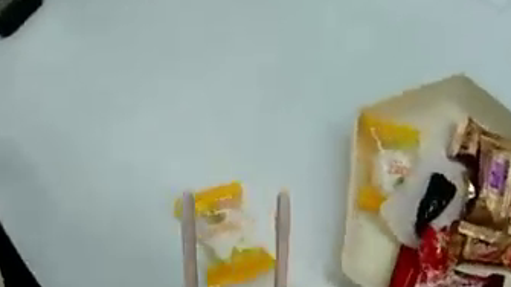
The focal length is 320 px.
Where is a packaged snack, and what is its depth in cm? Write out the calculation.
Pixel: (240, 260)
Opposite edges: (220, 185), (242, 282)
Size in the image = sqrt((242 - 220)^2 + (282 - 185)^2) = 99 px
Physical size: about 7.2 cm
Depth = focal length * physical size / size in the image = 320 * 7.2 / 99 = 23.3 cm
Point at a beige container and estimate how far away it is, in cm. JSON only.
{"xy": [433, 107], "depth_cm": 23.2}
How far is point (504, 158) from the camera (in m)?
0.178
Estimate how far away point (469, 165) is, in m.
0.211
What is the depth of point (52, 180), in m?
0.281
